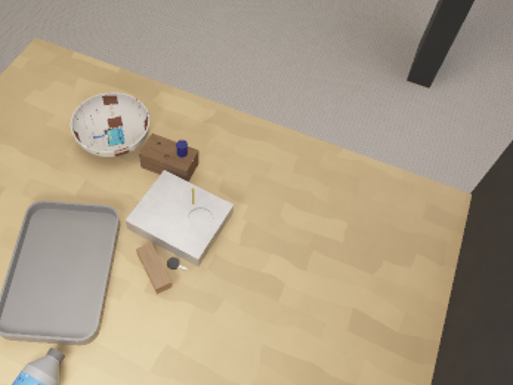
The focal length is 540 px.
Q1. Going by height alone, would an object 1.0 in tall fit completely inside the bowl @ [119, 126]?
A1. Yes.

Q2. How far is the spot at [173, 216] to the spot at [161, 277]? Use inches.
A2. 5.1

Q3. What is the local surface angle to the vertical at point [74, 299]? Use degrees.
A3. 90

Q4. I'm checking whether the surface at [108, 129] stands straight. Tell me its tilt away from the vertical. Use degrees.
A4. 89

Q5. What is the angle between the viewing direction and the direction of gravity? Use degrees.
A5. 33

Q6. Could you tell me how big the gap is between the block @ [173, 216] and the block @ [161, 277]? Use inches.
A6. 0.4

